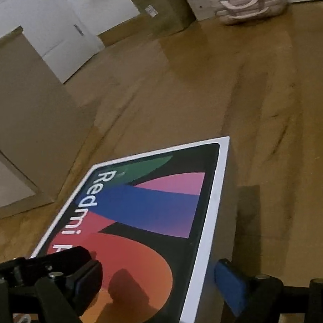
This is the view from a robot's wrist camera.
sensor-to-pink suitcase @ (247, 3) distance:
82 cm
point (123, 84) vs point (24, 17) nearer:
point (123, 84)
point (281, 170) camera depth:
34 cm
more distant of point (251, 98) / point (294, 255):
point (251, 98)
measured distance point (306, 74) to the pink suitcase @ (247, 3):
52 cm
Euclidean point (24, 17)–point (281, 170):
159 cm
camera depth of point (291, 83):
48 cm
